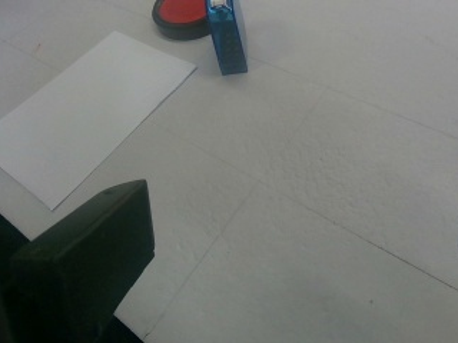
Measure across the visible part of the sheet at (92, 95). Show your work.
Physical size: about 14.9 cm
Edges: (11, 177), (144, 44)
Apparent size = sqrt((144 - 11)^2 + (177 - 44)^2) = 188 px
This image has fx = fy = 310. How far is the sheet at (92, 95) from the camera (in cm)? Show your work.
Depth = focal length * physical size / apparent size = 310 * 14.9 / 188 = 24.6 cm
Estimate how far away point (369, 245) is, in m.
0.174
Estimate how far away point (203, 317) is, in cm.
16.4
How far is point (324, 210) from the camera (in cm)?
18.7
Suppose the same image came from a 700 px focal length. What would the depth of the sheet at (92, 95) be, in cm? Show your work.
Depth = focal length * physical size / apparent size = 700 * 14.9 / 188 = 55.5 cm
